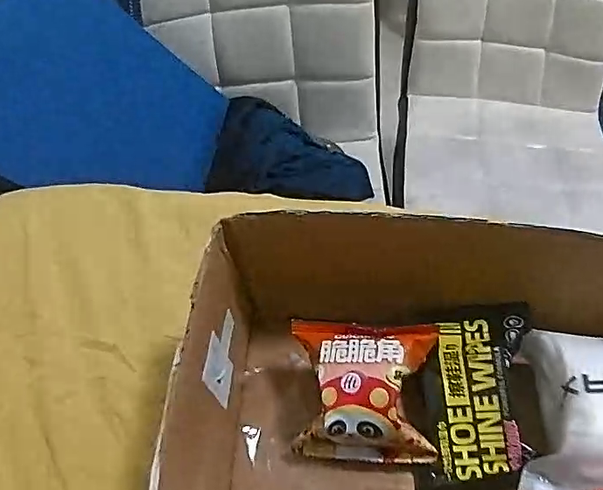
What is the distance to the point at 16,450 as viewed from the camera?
0.329 metres

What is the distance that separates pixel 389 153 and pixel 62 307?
2.326 ft

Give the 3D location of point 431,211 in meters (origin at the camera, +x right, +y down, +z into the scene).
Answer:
(0.205, -0.058, 0.841)

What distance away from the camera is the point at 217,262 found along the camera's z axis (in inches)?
11.77

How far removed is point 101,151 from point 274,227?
43.4cm

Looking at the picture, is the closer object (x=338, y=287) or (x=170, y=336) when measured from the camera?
(x=338, y=287)

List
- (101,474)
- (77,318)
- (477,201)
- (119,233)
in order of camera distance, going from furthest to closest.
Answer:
1. (477,201)
2. (119,233)
3. (77,318)
4. (101,474)

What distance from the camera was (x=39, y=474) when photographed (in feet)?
1.046

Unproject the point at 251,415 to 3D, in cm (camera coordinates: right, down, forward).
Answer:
(-3.3, 10.9, 33.4)

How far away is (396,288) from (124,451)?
0.692 ft

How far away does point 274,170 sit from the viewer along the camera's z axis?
0.827 m

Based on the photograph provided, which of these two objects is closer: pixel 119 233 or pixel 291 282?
pixel 291 282

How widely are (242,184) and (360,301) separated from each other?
502 millimetres

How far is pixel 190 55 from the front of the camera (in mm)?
860

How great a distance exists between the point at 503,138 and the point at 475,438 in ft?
2.582

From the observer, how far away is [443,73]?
0.999 m

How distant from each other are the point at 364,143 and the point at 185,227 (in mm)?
578

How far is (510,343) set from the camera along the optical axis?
0.310 metres

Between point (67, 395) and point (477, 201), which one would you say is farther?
point (477, 201)

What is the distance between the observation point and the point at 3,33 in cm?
50.6

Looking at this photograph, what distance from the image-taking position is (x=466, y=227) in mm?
280

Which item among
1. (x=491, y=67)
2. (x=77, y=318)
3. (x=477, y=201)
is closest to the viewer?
(x=77, y=318)

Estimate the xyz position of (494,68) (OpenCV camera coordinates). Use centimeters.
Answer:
(36.1, -36.7, 97.9)
